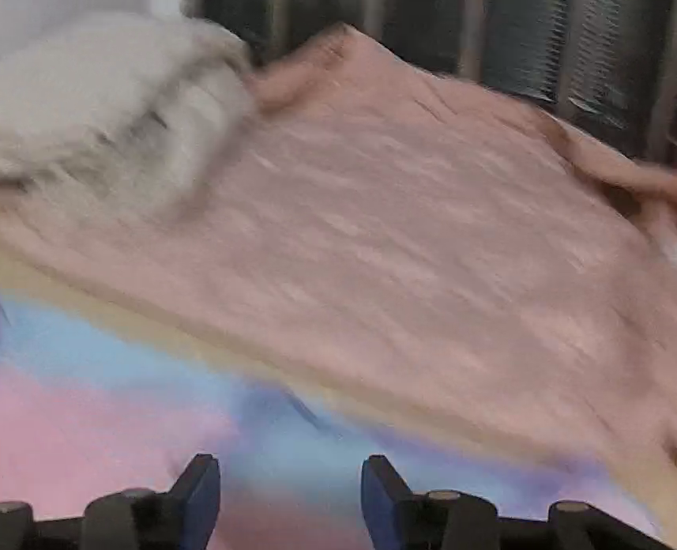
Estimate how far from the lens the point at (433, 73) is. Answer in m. about 0.772 m
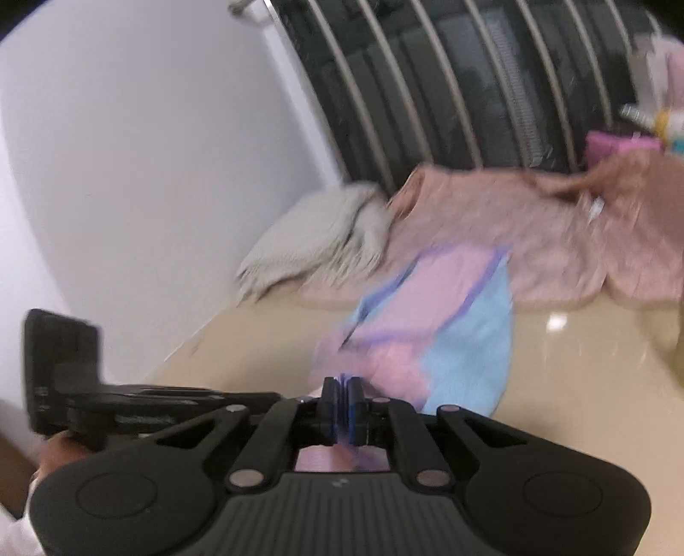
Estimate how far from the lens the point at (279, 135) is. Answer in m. about 0.870 m
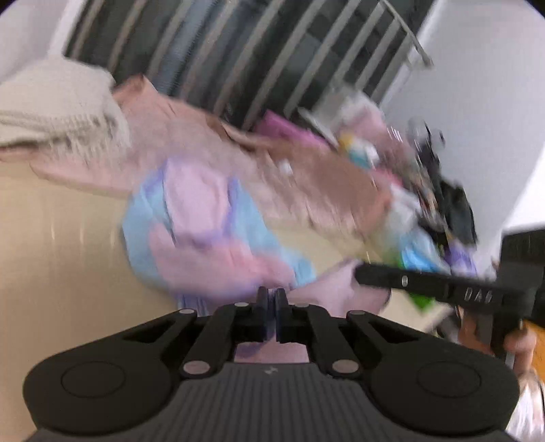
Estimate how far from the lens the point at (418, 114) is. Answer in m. about 1.046 m
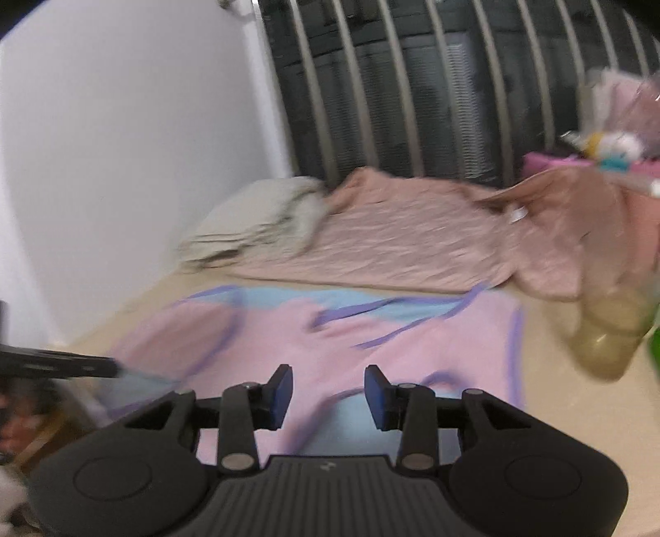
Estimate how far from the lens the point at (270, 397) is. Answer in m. about 0.096 m
